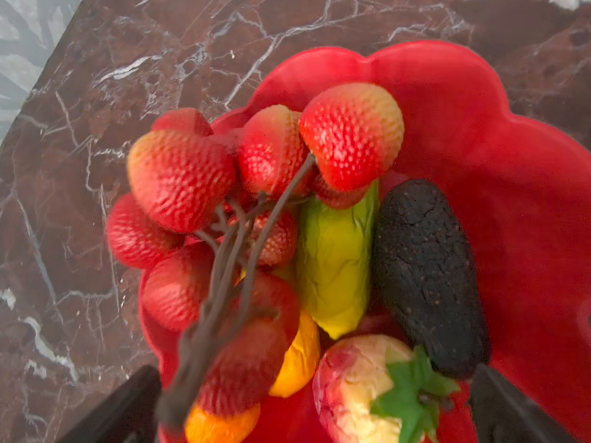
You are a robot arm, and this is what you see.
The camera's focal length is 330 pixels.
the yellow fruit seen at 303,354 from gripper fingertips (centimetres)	9.2
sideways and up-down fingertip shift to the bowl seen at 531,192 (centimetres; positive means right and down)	(10.7, -1.8)
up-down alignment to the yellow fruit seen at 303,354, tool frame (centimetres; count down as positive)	6.8
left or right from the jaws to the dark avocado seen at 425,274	right
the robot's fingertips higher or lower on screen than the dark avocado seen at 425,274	lower
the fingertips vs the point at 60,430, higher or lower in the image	higher
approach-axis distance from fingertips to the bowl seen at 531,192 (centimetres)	7.7
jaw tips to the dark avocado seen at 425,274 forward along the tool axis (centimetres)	5.7
